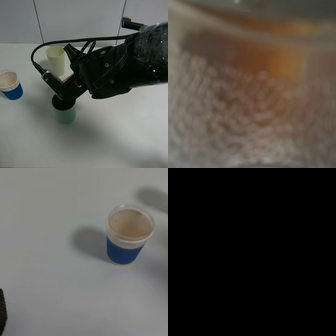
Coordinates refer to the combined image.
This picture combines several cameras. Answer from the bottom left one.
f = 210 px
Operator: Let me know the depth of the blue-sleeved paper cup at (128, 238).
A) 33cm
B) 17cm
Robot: A)
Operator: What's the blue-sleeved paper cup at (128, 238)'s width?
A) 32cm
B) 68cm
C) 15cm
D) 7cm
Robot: D)
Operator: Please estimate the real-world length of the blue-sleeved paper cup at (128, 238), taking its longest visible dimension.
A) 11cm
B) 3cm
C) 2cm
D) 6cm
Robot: A)
